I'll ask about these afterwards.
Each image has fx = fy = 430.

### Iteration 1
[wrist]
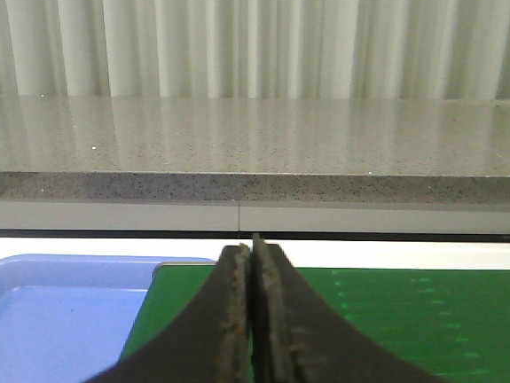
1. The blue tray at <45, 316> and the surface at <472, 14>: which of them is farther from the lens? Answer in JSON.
{"value": "surface at <472, 14>"}
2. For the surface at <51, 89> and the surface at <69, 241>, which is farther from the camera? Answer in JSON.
{"value": "surface at <51, 89>"}
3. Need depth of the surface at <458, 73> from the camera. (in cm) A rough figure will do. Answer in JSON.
{"value_cm": 107}

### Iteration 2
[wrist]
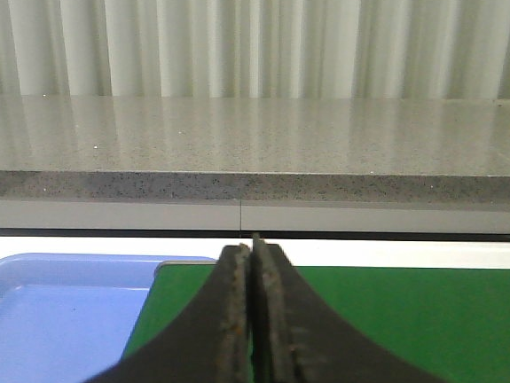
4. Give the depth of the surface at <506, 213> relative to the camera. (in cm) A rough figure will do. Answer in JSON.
{"value_cm": 58}
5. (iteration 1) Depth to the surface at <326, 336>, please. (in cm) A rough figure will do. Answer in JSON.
{"value_cm": 7}

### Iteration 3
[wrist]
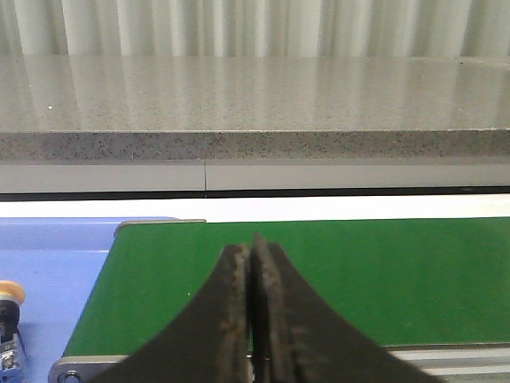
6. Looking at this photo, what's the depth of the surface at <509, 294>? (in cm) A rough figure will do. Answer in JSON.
{"value_cm": 31}
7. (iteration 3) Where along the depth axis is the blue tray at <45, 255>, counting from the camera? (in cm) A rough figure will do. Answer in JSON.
{"value_cm": 46}
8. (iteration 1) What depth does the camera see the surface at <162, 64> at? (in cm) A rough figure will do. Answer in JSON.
{"value_cm": 108}
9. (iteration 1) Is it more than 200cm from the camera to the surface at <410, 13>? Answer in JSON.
{"value": false}
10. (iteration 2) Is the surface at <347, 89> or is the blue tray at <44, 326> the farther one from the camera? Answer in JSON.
{"value": "surface at <347, 89>"}
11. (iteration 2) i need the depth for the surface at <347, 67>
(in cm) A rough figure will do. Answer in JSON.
{"value_cm": 105}
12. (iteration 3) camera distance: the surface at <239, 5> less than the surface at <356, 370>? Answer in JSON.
{"value": false}
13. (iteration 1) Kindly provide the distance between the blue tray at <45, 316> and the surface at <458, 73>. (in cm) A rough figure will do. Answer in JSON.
{"value_cm": 103}
